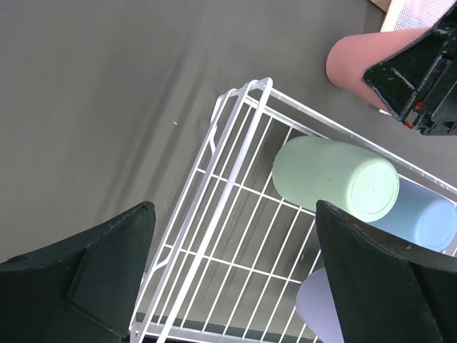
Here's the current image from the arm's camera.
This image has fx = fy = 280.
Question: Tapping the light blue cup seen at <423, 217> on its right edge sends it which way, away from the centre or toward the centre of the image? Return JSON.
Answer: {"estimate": "toward the centre"}

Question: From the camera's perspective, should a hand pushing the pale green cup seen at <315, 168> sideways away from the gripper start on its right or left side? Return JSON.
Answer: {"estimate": "left"}

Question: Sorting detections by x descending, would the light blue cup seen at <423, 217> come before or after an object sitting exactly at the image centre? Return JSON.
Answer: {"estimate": "before"}

